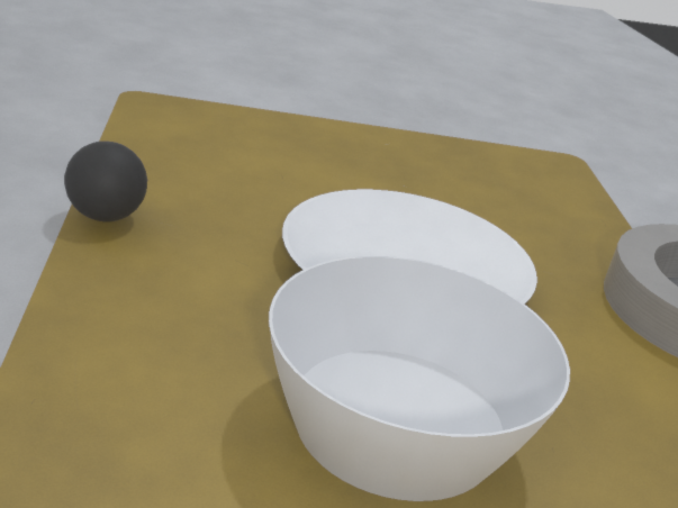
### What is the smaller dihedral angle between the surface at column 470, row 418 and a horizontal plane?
0°.

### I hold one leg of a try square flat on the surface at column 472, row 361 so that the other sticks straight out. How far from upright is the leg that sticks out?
67°.

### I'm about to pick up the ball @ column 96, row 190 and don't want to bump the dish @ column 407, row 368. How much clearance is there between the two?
4.8 in.

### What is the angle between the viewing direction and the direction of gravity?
61°.

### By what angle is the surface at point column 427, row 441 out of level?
78°.

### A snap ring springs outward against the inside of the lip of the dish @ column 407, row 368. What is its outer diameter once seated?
4.4 in.

